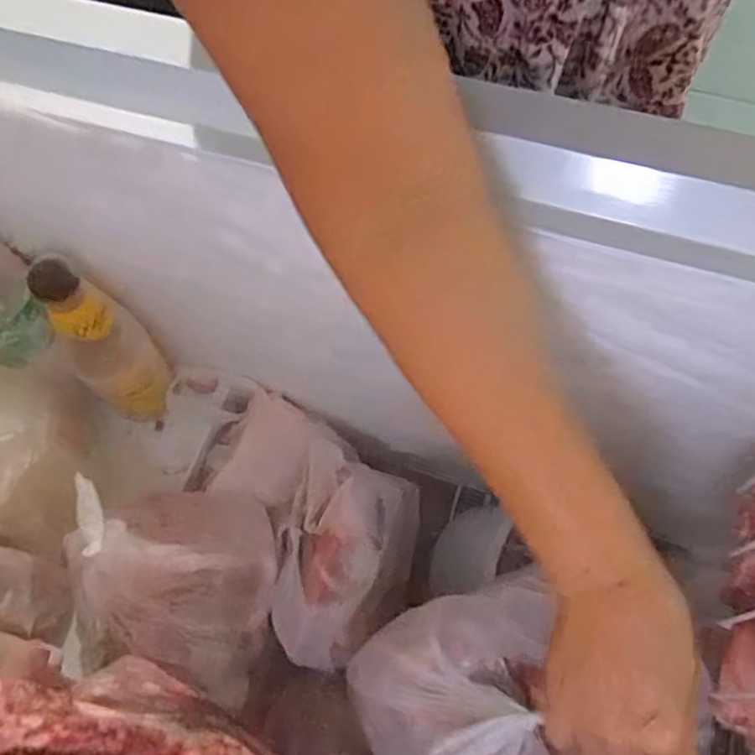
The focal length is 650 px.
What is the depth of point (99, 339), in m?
0.643
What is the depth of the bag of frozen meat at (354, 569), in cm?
66.6
